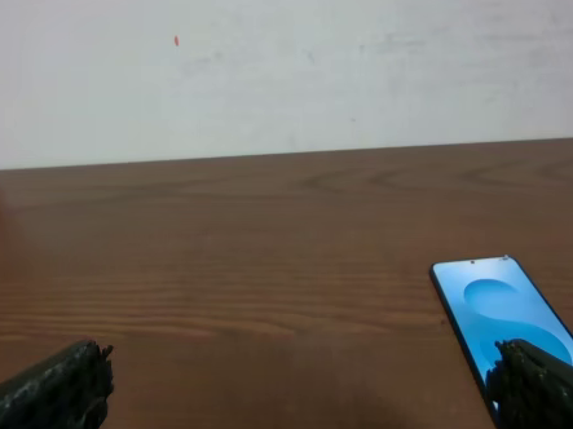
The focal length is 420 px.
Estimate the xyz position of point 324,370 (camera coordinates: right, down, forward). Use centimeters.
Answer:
(2.6, 10.8, 29.0)

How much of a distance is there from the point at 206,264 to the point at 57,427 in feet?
1.07

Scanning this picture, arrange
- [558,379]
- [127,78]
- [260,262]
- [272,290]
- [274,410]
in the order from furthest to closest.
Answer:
[127,78]
[260,262]
[272,290]
[274,410]
[558,379]

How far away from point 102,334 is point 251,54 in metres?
0.39

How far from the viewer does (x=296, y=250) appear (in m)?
0.41

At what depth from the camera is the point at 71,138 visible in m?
0.63

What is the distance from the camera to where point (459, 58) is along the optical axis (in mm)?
543

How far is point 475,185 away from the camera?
489mm

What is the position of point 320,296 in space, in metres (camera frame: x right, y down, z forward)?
(0.028, 0.069, 0.352)

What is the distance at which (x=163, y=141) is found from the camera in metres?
0.63

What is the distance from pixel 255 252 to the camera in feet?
1.36

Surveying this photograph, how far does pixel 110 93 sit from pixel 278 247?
1.187 feet

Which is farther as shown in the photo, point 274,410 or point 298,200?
point 298,200

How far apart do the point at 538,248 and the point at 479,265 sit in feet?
0.25

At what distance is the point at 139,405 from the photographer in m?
0.28

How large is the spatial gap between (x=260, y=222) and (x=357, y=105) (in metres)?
0.24

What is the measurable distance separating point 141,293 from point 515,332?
0.30 metres

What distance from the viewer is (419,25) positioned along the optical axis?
52.6 centimetres

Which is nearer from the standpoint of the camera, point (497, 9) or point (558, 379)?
point (558, 379)

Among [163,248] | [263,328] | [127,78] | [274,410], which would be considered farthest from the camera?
[127,78]

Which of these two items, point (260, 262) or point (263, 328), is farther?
point (260, 262)

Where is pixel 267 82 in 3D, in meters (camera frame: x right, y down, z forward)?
(-0.026, -0.181, 0.575)

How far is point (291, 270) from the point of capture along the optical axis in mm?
385
